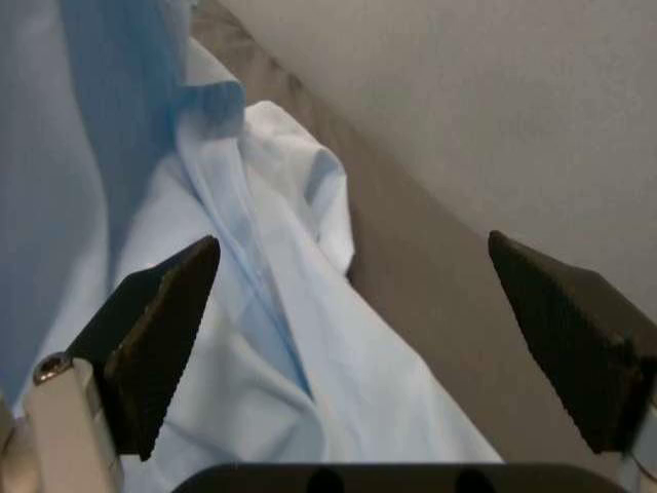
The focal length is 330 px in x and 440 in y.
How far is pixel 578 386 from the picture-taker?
0.082 m

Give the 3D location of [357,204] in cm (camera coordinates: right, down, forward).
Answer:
(3.7, -3.8, 38.5)

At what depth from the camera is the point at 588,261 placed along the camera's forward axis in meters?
0.340

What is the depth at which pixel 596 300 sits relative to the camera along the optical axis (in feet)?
0.271

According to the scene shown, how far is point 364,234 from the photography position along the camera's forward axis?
36.5cm

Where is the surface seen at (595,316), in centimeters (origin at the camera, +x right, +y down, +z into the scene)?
(6.4, 1.2, 7.8)

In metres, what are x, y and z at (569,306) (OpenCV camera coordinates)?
(0.062, 0.011, 0.084)

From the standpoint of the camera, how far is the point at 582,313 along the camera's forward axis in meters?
0.080

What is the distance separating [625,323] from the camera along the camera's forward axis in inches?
2.97

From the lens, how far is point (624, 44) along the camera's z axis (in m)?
0.279

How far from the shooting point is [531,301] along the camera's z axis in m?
0.099

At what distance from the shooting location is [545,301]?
0.093 m
